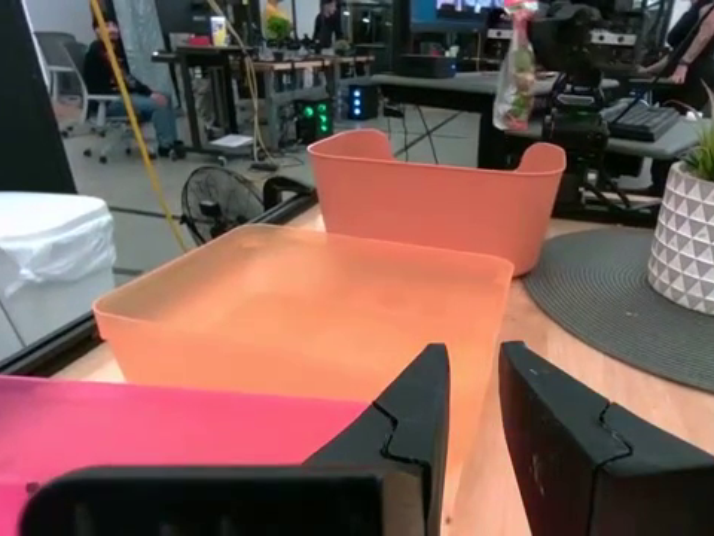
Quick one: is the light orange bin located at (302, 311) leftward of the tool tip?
Yep
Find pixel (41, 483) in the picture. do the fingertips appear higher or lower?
Higher
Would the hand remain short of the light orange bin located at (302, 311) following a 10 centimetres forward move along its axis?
Yep
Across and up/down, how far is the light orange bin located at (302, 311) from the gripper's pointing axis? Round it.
0.12 metres left, 0.13 metres down
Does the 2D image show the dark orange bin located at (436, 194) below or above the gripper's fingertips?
Above
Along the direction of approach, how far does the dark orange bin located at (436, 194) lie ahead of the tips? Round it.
Around 0.38 metres
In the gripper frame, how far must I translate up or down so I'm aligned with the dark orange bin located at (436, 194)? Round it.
0.03 metres down
